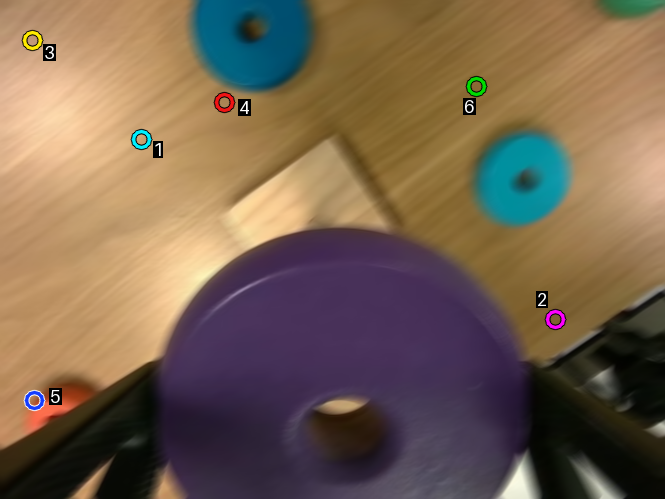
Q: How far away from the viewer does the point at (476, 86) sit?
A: 26.9 centimeters
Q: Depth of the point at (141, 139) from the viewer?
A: 25.4 centimeters
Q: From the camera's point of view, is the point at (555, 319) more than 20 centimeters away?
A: yes
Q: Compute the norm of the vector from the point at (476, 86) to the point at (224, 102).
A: 16.4 centimeters
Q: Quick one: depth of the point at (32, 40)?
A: 23.5 centimeters
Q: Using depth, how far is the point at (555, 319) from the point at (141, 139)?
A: 32.6 centimeters
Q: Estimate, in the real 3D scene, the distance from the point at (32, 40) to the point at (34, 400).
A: 23.1 centimeters
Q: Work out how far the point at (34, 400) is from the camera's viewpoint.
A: 27.5 centimeters
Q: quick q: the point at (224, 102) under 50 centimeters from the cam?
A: yes
